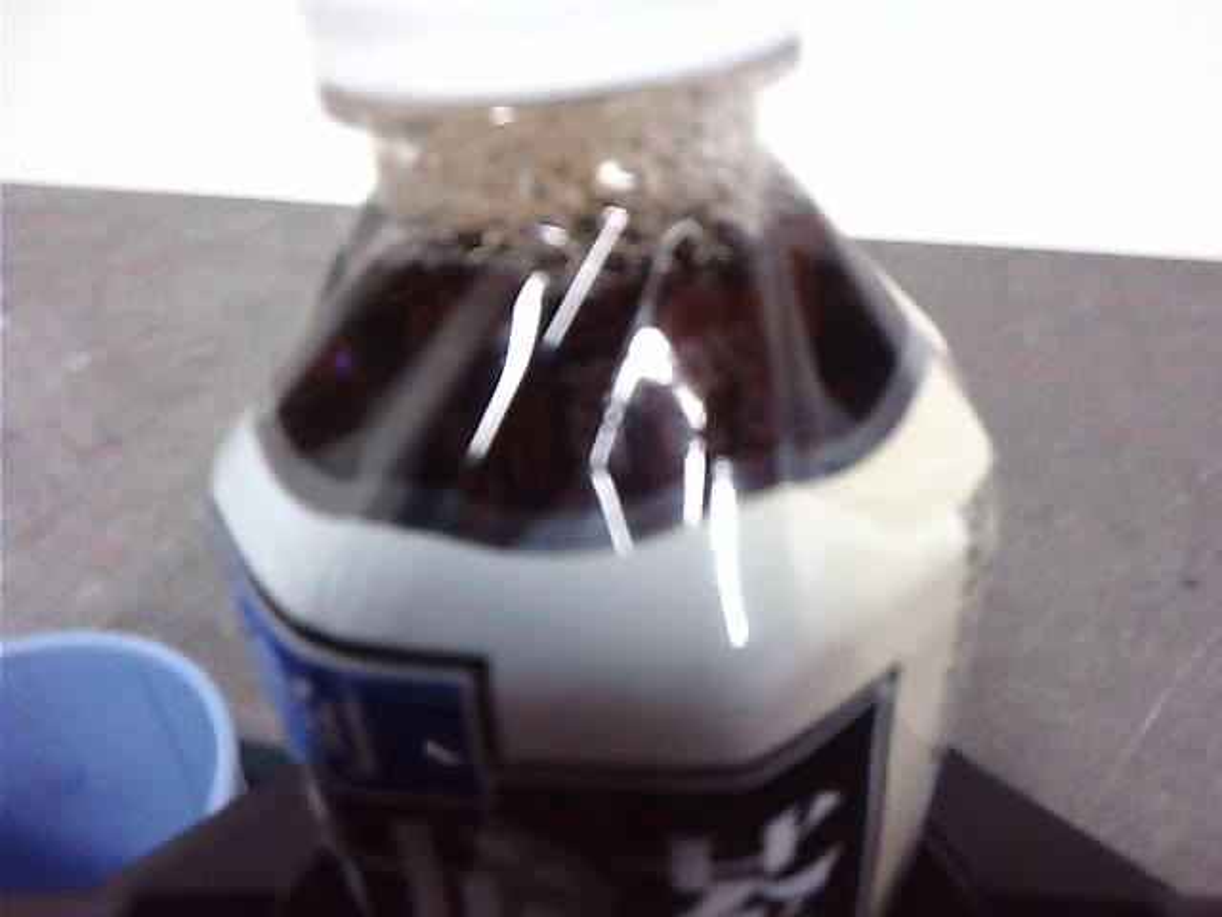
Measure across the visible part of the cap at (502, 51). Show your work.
Physical size ≈ 28.4 cm
Endpoints: (316, 51), (778, 51)
Size in the image = 778 − 316 = 462 px
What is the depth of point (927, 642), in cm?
20.2
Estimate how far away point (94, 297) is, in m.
0.495
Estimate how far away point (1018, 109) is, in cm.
48.4
